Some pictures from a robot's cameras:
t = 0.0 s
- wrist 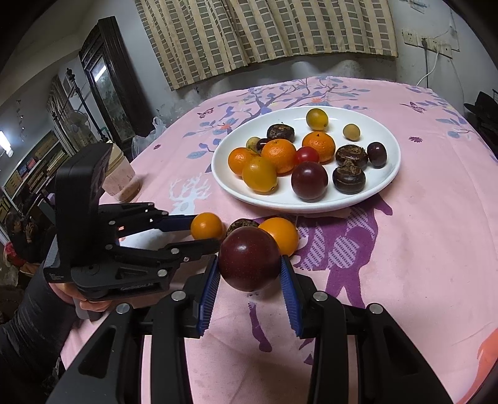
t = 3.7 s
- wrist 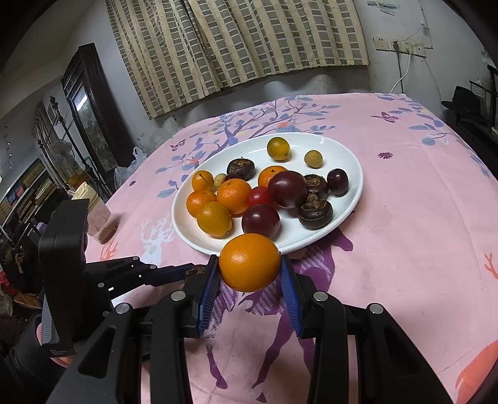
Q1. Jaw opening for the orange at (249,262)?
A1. 38 mm

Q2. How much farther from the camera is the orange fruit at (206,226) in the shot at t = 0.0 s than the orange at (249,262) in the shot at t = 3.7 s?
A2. 81 mm

